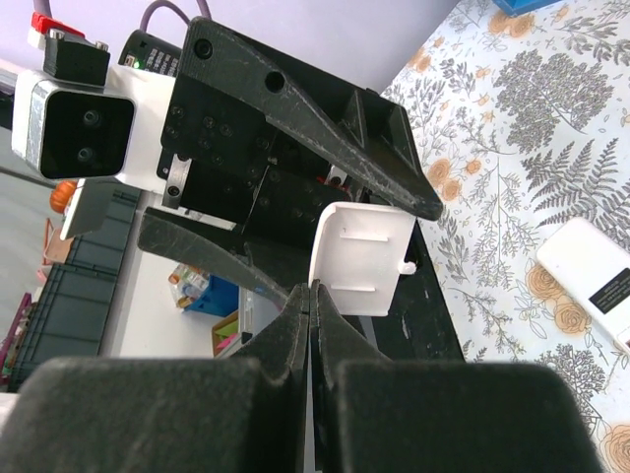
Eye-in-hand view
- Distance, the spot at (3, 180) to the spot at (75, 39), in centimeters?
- About 278.3 centimeters, straight-line.
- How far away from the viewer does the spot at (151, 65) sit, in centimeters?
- The depth is 22.5 centimeters.
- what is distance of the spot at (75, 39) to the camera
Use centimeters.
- 16.3 centimeters, roughly.
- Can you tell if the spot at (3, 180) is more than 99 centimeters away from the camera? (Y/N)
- Y
